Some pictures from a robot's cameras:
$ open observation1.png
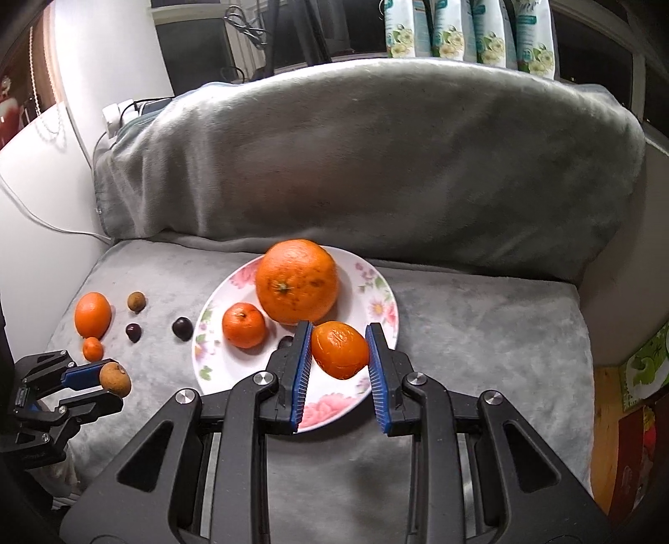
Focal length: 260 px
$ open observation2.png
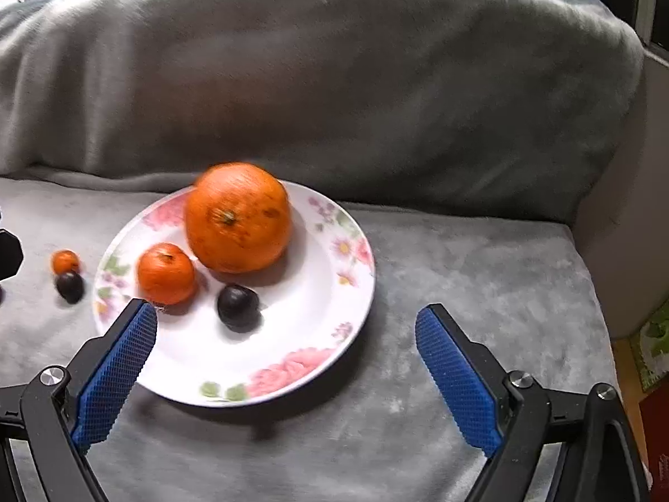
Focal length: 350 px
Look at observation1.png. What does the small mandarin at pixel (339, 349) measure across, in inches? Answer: about 0.9 in
